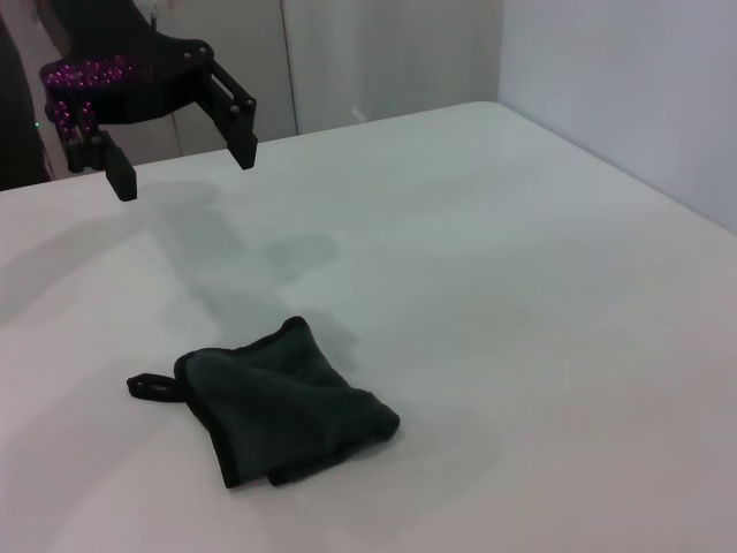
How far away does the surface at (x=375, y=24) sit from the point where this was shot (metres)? Looks like 1.449m.
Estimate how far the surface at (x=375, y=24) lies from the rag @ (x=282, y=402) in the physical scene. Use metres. Looks like 1.210m.
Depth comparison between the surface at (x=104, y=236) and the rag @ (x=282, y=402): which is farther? The surface at (x=104, y=236) is the farther one.
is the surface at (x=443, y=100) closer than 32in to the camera No.
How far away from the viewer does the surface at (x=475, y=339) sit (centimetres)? I'd say 47.8cm.
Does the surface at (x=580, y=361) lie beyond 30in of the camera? No.
